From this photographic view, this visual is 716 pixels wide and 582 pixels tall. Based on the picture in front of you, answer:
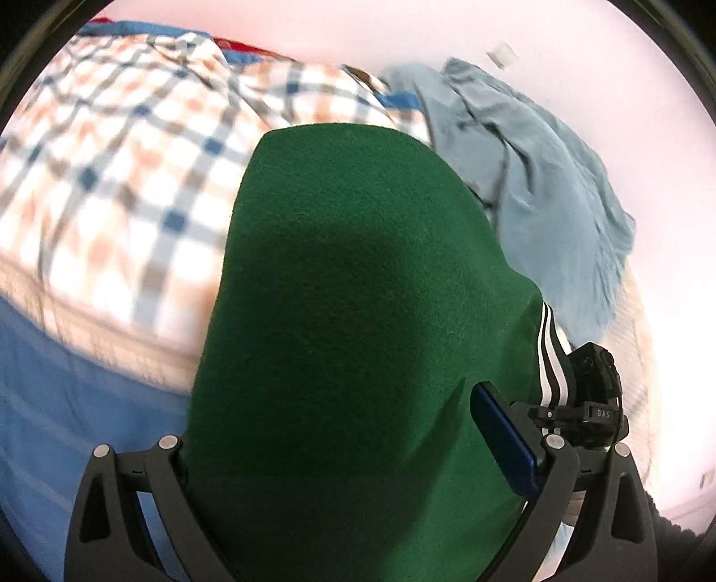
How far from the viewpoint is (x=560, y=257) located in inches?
20.06

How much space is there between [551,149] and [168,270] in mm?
746

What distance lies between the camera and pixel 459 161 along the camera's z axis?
0.523 m

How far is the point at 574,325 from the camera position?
1.999 feet

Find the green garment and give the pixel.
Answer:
(358, 314)

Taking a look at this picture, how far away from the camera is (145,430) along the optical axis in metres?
0.164

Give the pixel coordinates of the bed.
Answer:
(67, 403)

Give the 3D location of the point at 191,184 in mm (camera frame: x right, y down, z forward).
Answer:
(-201, -142, 260)

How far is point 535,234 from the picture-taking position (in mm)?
499

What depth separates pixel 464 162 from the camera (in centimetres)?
52.2

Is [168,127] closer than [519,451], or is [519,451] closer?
[519,451]

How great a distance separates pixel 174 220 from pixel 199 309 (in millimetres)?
106

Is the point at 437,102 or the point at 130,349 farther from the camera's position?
the point at 437,102

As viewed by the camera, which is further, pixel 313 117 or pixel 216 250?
pixel 313 117

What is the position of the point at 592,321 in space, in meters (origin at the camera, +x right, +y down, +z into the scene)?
(0.721, 0.056, 0.618)

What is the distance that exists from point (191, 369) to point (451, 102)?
2.403 ft

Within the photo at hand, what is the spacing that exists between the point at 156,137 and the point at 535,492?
1.514ft

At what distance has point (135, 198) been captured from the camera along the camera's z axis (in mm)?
211

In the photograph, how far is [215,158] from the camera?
0.290 metres
